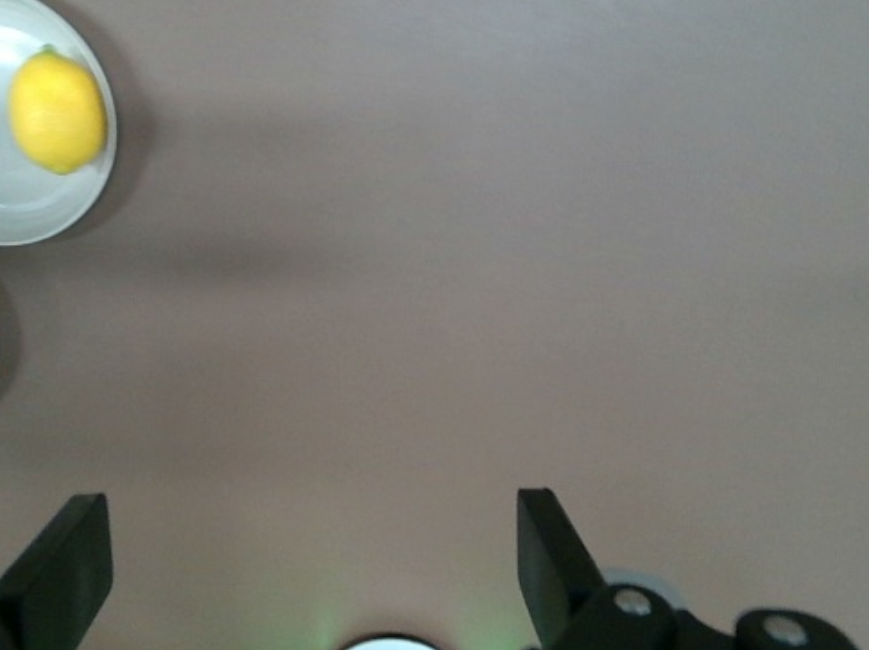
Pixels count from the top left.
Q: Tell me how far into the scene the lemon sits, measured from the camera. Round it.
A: That's 19 inches.
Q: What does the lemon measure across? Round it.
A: My estimate is 3 inches.
